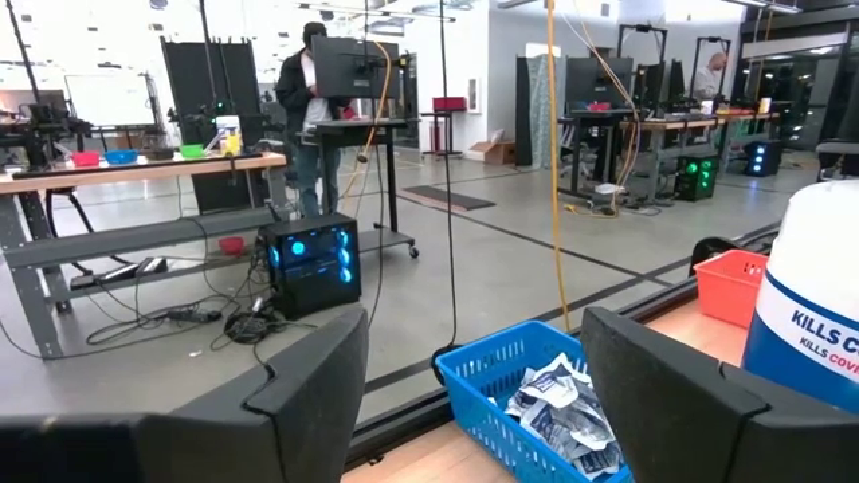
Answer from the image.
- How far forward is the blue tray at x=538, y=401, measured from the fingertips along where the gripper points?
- Looking down the gripper's axis, the fingertips are behind the blue tray at x=538, y=401 by 15.5 cm.
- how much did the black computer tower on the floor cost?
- can't tell from a photo
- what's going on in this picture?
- a gripper's view of a large lab-like room with workbenches, monitors, glowing computer towers and a couple of people, with a blue basket of small packets up close.
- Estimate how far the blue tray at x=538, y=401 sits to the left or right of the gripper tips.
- Laterally, the blue tray at x=538, y=401 lies away from the gripper tips by 6.4 cm right.
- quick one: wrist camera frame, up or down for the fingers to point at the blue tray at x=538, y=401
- In the wrist camera image, pointing straight at the blue tray at x=538, y=401 requires the gripper to move down.
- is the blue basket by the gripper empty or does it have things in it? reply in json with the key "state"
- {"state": "has things in it"}
